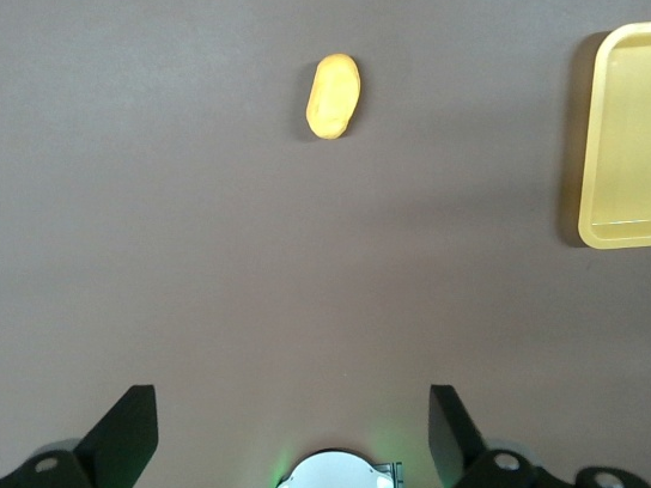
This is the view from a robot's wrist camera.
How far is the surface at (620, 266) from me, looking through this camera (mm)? I'd say 618 mm.
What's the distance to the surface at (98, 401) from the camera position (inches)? Roughly 27.6 in.
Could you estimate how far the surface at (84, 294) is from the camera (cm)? 64.4 cm from the camera.
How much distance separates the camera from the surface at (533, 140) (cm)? 56.8 cm from the camera.
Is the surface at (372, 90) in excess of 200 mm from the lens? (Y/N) Y.
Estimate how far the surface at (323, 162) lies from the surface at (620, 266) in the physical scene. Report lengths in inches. My estimate is 16.5 in.
